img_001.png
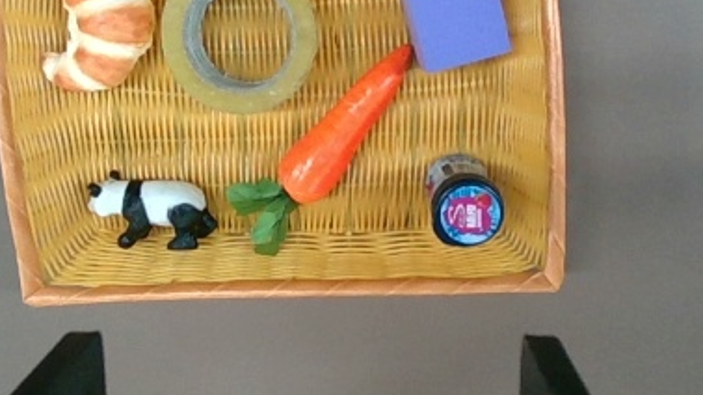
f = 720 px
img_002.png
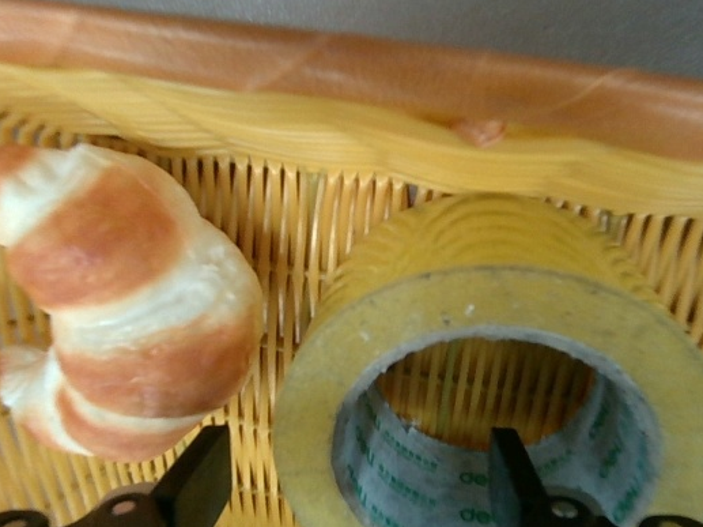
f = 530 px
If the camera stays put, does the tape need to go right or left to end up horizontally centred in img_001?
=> Right.
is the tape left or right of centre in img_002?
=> Right.
